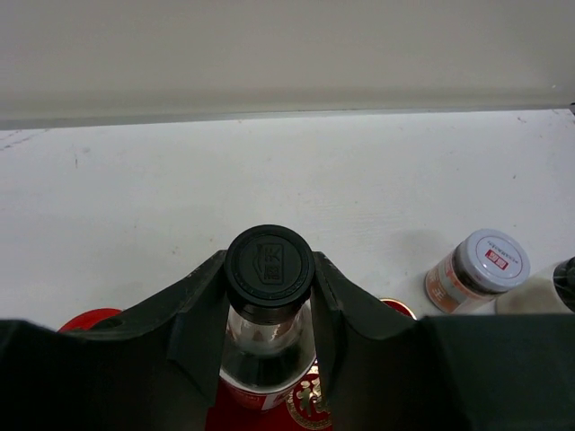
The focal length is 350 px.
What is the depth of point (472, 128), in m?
0.561
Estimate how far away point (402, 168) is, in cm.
50.3
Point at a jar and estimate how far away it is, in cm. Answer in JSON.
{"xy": [488, 265], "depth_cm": 32.4}
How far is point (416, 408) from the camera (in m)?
0.041
